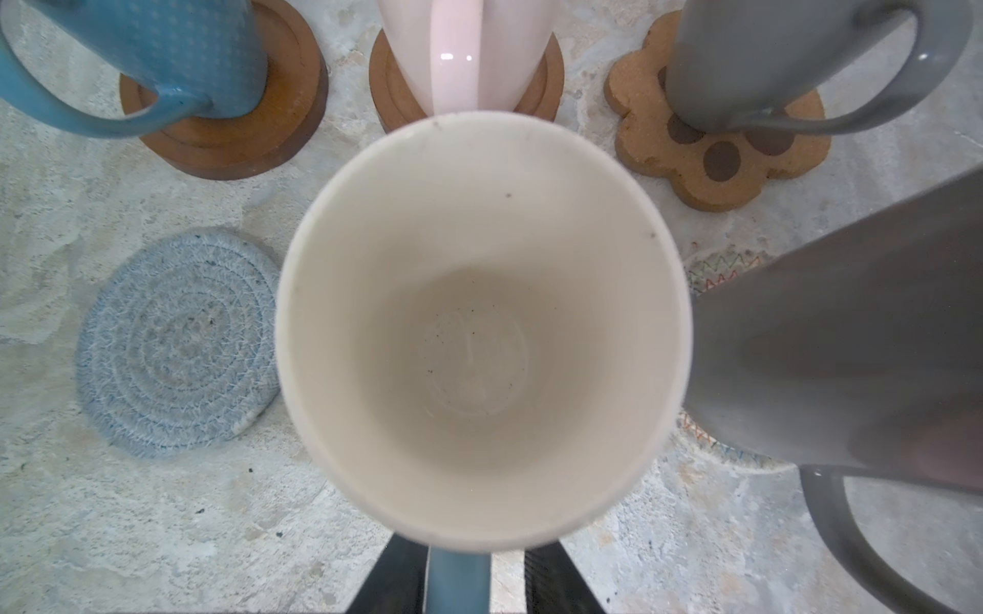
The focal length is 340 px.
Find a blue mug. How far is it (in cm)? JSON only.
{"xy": [186, 47], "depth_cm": 14.5}
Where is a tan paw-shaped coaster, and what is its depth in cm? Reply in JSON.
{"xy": [718, 169], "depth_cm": 19.1}
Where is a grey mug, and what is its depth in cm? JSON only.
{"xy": [755, 52], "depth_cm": 14.4}
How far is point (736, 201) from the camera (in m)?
0.189
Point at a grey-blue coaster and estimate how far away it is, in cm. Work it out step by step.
Location: (175, 361)
Endpoints: (177, 450), (178, 235)
Size in the image = sqrt((178 - 177)**2 + (450 - 235)**2) = 215 px
Actual size ~ 10.2 cm
Depth = focal length * actual size / size in the image = 340 * 10.2 / 215 = 16.1 cm
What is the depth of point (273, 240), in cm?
18.8
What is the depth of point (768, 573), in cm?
16.4
